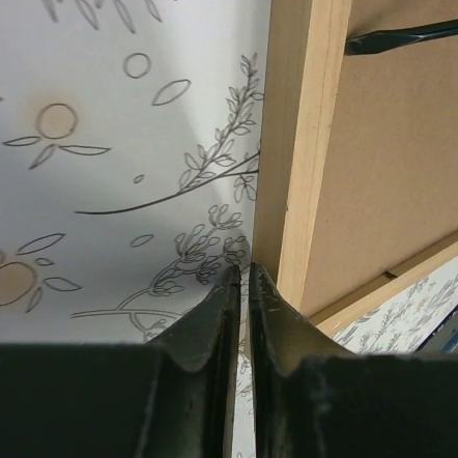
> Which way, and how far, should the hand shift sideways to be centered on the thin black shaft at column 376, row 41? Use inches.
right by 1.6 in
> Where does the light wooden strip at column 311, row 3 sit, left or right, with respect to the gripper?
right
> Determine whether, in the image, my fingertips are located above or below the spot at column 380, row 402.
above
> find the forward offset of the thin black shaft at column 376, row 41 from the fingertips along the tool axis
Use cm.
3.8 cm
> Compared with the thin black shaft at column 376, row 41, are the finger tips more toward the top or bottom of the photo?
bottom
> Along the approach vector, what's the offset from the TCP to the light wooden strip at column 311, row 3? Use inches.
0.9 in
